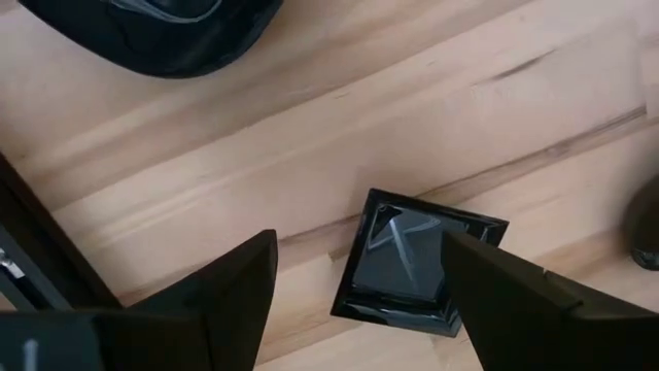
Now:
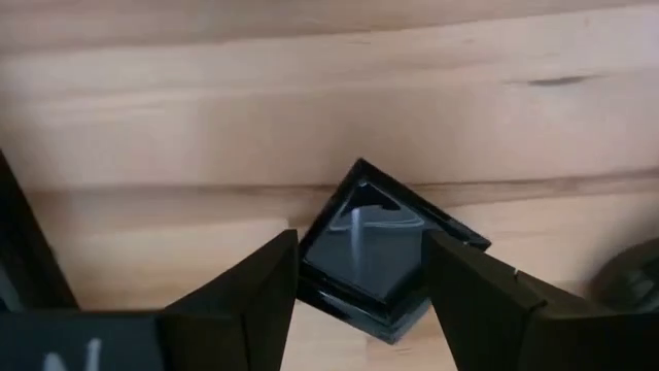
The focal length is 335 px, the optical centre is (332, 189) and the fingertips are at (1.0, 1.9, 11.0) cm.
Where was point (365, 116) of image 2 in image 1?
[365, 151]
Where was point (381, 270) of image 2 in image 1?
[425, 272]
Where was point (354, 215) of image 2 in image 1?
[392, 226]
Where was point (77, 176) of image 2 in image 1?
[154, 271]
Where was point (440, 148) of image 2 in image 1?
[437, 156]
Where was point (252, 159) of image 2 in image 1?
[286, 214]
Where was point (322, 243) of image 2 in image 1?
[365, 263]
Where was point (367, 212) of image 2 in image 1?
[400, 221]
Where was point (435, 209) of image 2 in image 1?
[449, 209]
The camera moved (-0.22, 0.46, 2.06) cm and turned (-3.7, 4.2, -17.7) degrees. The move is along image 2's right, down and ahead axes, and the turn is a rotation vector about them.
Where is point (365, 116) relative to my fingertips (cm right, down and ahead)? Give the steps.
Match in image 1: (365, 151)
Lens distortion: small
Without the rotation = (365, 151) rotated by (3.7, -4.2, 17.7) degrees = (354, 138)
Shift in y = 138 − 116 = 22 px
Pixels from centre = 138 − 189 = -51 px
Depth = (focal length × move down − pixels from centre × move ahead) / shift = (335 × 0.46 − (-51) × 2.06) / 22 = (154.1 − (-105.06)) / 22 = 259.16 / 22 = 11.8 cm
Right of the camera = (x − centre x) × depth / focal length = (365 − 332) × 11.8 / 335 = 1.2 cm
Down from the camera = (y − centre y) × depth / focal length = (116 − 189) × 11.8 / 335 = -2.6 cm
From the fingertips = (right, down, depth) − fingertips = (1.2, -2.6, 11.8) − (1.0, 1.9, 11.0) = (0.2, -4.5, 0.8) cm
Between the fingers? no
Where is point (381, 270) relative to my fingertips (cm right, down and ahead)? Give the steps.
Match in image 1: (425, 272)
Lens distortion: small
Without the rotation = (425, 272) rotated by (3.7, -4.2, 17.7) degrees = (373, 268)
Shift in x = 373 − 381 = -8 px, too small to triangulate
Estimated depth ≈ 13.3 cm
Right of the camera = (x − centre x) × depth / focal length = (381 − 332) × 13.3 / 335 = 1.9 cm
Down from the camera = (y − centre y) × depth / focal length = (270 − 189) × 13.3 / 335 = 3.2 cm
From the fingertips = (right, down, depth) − fingertips = (1.9, 3.2, 13.3) − (1.0, 1.9, 11.0) = (0.9, 1.3, 2.3) cm
Between the fingers? no
